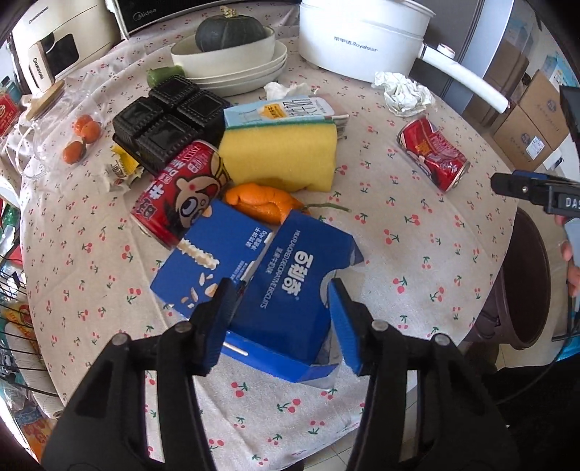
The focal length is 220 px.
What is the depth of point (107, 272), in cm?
16.7
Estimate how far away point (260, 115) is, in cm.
19.0
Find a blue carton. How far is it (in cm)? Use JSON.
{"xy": [224, 244], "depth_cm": 16.0}
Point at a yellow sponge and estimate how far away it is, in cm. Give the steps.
Position in the image: (290, 157)
Edge pixels: (221, 157), (335, 156)
Span in pixels = √((335 - 221)² + (157 - 156)²) = 114 px
True span ≈ 8.3 cm
Depth = focal length · true span / span in pixels = 220 · 8.3 / 114 = 16.0 cm
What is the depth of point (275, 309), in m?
0.108
